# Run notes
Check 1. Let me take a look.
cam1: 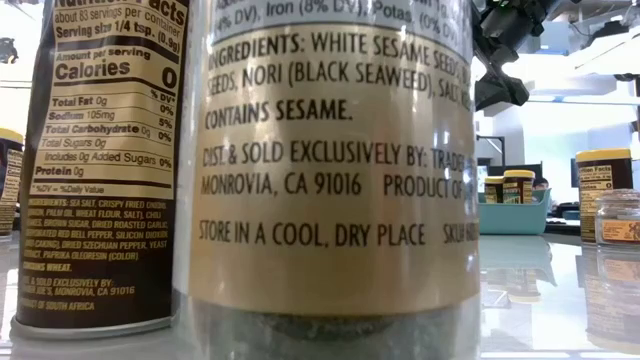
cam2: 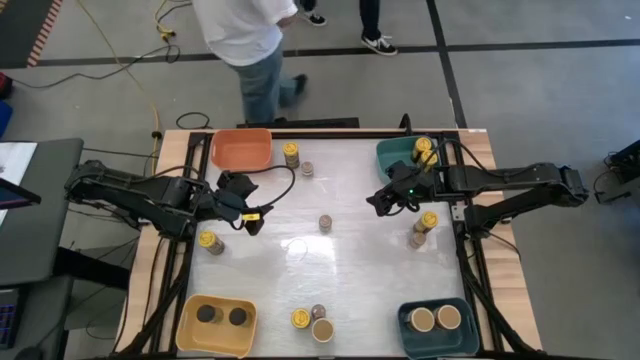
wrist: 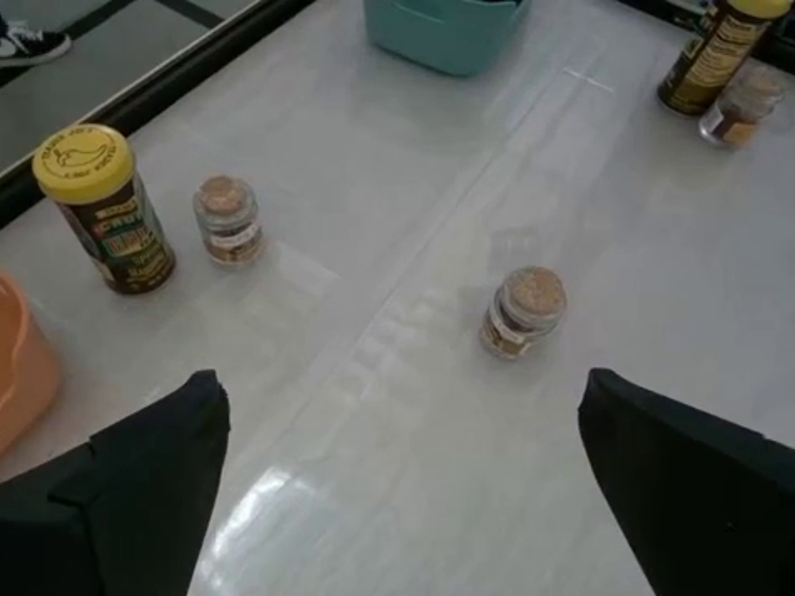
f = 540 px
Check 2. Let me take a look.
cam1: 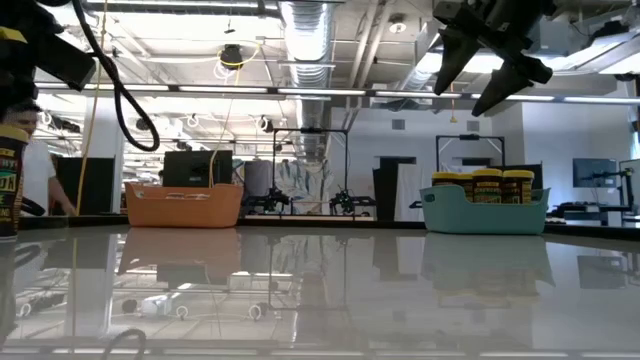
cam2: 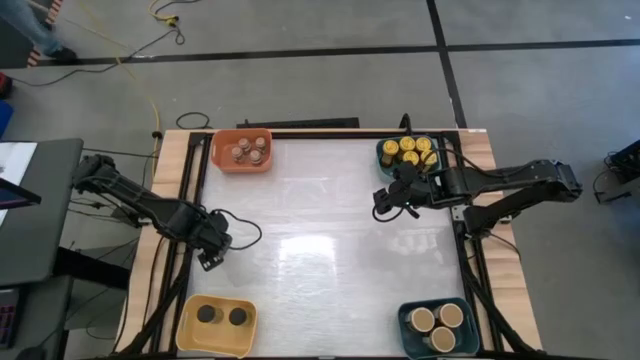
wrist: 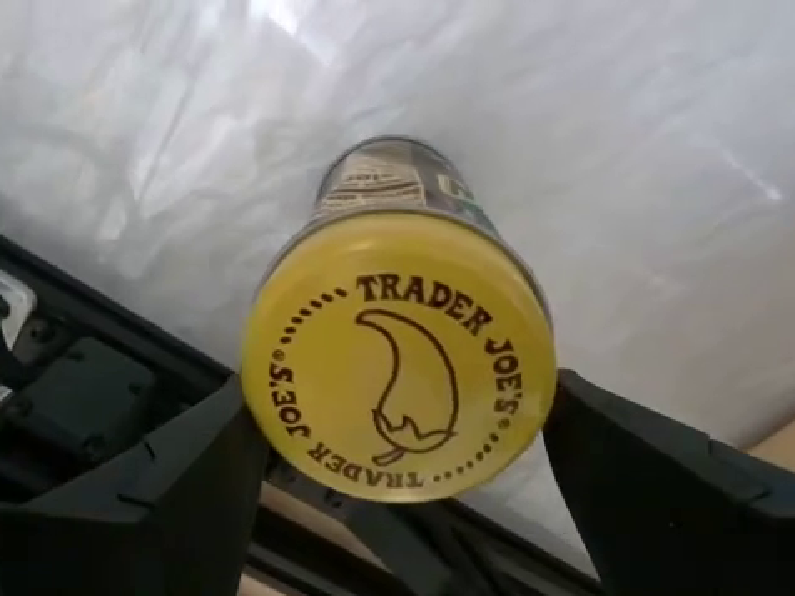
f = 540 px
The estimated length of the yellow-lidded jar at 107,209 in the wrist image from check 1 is 11.3 cm.
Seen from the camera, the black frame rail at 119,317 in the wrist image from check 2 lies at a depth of 19.5 cm.
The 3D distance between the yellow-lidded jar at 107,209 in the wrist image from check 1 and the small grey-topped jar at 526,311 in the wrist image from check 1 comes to 24.3 cm.
